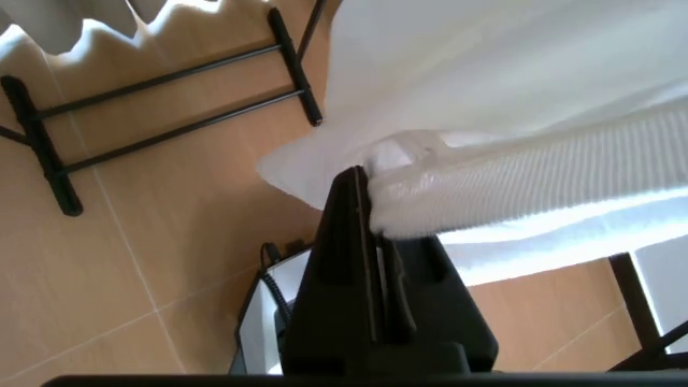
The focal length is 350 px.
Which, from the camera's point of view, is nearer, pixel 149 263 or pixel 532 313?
pixel 149 263

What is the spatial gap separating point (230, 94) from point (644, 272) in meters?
1.806

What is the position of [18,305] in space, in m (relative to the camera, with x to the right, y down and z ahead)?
(-0.855, 0.301, 0.921)

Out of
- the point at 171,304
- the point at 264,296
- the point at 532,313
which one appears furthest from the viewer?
the point at 532,313

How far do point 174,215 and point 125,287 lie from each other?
0.241 metres

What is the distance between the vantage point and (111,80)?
3.344ft

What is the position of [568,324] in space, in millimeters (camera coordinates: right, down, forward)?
(935, 543, 1436)

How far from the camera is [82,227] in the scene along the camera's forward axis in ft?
3.206

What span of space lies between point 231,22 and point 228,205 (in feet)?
1.948

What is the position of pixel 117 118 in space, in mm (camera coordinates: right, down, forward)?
(-653, -216, 1019)

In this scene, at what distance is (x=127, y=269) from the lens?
1001 millimetres

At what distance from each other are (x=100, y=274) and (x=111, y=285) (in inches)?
1.65

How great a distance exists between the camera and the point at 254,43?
114.7cm

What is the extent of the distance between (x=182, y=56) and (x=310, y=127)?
17.63 inches

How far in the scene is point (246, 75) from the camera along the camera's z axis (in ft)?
3.718

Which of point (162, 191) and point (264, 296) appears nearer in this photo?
point (264, 296)

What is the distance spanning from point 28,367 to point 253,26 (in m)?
1.162

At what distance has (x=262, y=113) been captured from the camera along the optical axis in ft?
3.743

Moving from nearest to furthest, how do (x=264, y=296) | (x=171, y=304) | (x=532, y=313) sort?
(x=264, y=296) < (x=171, y=304) < (x=532, y=313)

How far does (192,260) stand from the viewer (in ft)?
3.452

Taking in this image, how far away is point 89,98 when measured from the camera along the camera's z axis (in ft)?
3.261

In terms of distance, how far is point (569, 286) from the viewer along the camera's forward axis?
1457 mm

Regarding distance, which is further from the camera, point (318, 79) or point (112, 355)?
point (318, 79)
